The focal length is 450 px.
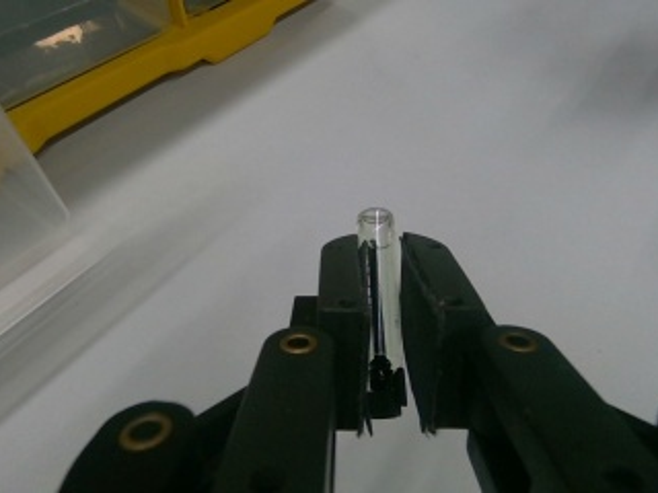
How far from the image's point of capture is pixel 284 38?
11.91 inches

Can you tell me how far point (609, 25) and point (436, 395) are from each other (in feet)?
1.210

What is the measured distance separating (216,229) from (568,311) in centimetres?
15.9

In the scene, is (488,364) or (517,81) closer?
(488,364)

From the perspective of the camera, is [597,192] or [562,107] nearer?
[597,192]

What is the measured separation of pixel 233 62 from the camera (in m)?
0.283

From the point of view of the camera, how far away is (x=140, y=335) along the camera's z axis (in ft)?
0.570

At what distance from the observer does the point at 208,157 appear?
0.763 ft

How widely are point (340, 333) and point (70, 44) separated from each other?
0.732ft

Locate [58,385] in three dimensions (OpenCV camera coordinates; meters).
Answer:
(-0.098, 0.050, 0.161)

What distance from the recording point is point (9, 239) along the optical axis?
0.197m

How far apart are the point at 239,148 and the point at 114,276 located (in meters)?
0.091

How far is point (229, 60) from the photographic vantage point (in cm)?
28.4

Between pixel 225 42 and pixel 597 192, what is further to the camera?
pixel 225 42

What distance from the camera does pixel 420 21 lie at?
1.057 feet

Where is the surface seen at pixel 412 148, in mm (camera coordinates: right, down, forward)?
(45, -53, 243)

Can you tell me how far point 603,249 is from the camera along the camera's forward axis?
0.208m

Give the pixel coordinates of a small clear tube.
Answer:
[377,270]
